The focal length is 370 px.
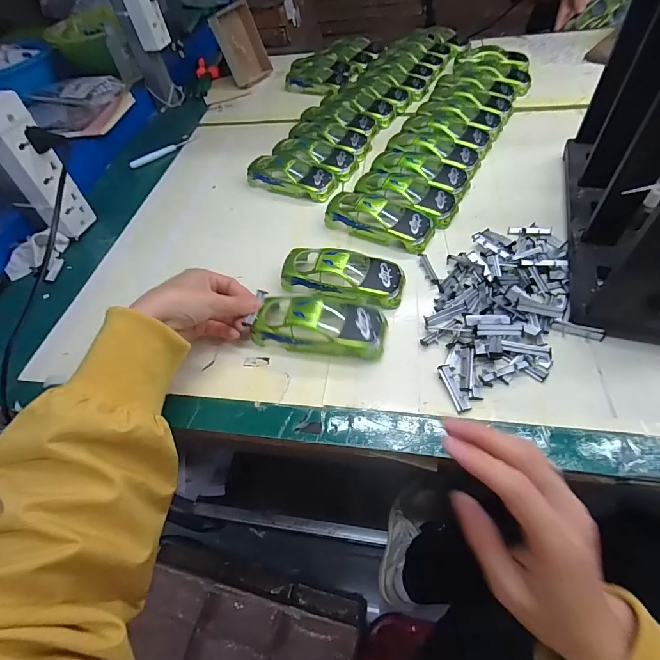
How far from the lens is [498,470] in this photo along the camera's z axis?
0.20 meters

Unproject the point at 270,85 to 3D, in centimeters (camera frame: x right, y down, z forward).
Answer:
(-11.8, -48.8, 73.8)

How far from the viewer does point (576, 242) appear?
0.37m

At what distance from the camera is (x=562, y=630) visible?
0.632 feet

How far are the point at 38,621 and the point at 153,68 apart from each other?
796mm

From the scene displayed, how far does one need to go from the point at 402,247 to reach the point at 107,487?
35.3cm

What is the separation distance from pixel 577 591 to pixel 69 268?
587mm

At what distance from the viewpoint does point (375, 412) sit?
31.4 cm

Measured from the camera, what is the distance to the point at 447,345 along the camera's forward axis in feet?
1.12

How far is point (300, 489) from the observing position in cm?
125.5

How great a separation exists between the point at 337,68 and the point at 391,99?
179 millimetres

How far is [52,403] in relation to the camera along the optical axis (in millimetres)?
238

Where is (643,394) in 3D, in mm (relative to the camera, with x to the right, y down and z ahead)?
(251, 52, 296)

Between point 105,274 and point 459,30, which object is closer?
point 105,274

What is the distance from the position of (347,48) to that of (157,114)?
1.331 feet

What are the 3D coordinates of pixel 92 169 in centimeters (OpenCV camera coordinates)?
(-37.9, -25.5, 59.0)

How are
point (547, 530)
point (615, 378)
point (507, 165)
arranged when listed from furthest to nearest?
1. point (507, 165)
2. point (615, 378)
3. point (547, 530)

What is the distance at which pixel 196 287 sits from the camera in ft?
1.07

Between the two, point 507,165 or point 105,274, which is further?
point 507,165

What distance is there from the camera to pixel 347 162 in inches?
20.43

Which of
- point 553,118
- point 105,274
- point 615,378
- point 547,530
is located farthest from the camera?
point 553,118

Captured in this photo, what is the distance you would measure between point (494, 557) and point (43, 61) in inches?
38.04

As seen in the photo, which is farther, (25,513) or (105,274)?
(105,274)
